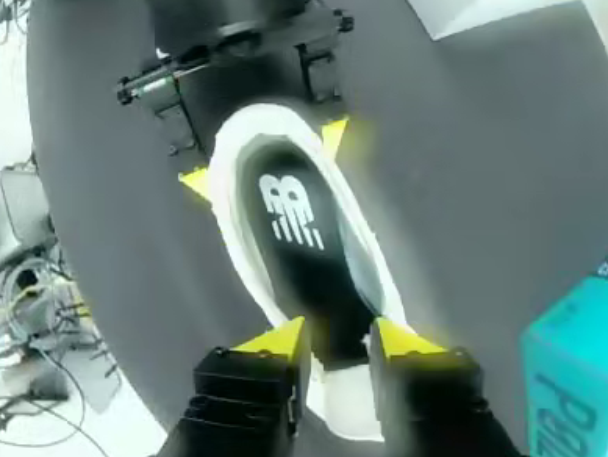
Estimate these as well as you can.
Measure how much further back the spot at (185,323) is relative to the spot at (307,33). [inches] 4.4 inches.
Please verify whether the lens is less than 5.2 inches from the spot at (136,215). No.
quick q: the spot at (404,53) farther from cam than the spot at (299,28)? Yes.
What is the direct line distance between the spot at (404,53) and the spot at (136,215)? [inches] 10.7 inches.
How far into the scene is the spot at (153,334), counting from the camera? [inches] 10.8 inches.
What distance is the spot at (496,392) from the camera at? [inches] 12.1 inches.
